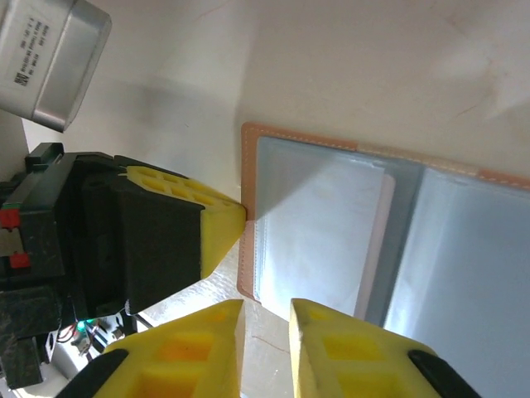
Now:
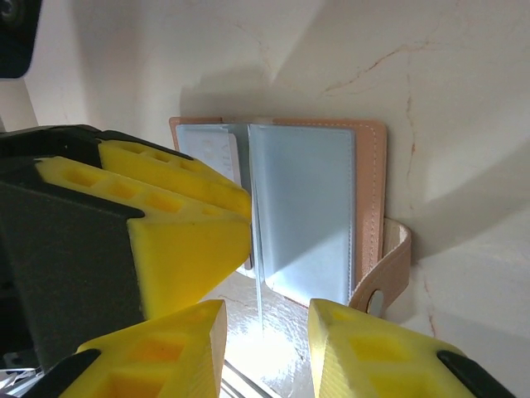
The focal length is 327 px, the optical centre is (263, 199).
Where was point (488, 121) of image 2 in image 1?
out of view
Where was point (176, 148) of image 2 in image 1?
[236, 153]
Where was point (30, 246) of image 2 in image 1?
moved
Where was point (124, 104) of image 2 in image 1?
[139, 63]
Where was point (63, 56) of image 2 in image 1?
out of view
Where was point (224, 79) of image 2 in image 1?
[382, 91]
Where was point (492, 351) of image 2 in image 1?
out of view
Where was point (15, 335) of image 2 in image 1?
moved
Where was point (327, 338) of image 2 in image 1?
on the gripper
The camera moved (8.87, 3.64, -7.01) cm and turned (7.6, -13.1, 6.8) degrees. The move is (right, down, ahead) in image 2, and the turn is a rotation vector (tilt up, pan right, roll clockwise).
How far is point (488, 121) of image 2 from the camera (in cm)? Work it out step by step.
Match in image 1: out of view, so can't triangulate
Depth by eye ≈ 9.9 cm
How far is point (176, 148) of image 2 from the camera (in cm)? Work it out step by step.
Match in image 1: (236, 153)
Lens distortion: small
Corrected for the turn = (236, 153) rotated by (-7.6, 13.1, -6.8) degrees = (308, 196)
Parallax in x = 308 - 176 = 132 px
Pixels from centre = 308 - 263 = 45 px
Depth = (focal length · move right - pixels from centre · move ahead) / parallax = (327 · 8.87 - 45 · (-7.01)) / 132 = (2900.49 - (-315.45)) / 132 = 3215.94 / 132 = 24.4 cm
